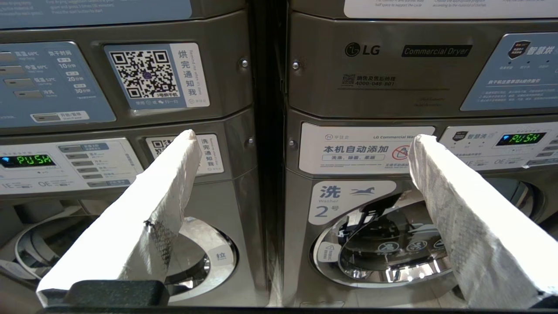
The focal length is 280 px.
<question>Please determine how far apart point (260,113) and point (155,141) are. (Unit: centimetres) Say it as you would aloud.</question>
<answer>Fifteen centimetres</answer>
<question>what depth is point (432,99) at
(Unit: centimetres) Say it as you would aloud.</question>
<answer>Thirty-seven centimetres</answer>
<question>Calculate the distance from point (140,108) to point (138,21). (Unit: centimetres) Say it as you would aloud.</question>
<answer>Eleven centimetres</answer>
<question>how much behind point (140,108) is point (260,113)
(Unit: centimetres) Say it as you would aloud.</question>
<answer>Eight centimetres</answer>
